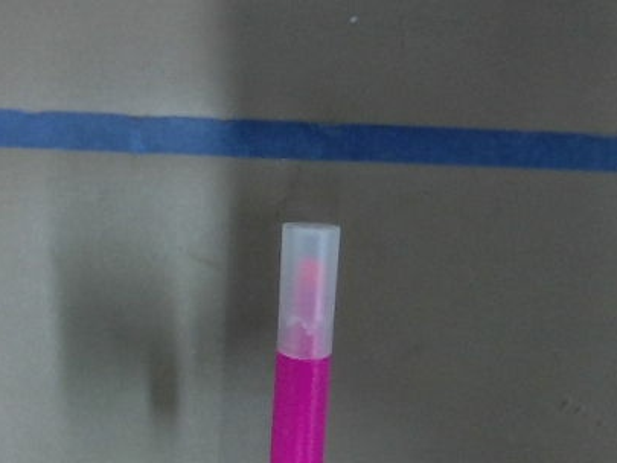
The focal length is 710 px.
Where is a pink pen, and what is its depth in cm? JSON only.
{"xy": [311, 244], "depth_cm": 19.1}
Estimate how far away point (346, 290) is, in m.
0.20
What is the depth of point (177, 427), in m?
0.21
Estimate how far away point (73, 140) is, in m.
0.19
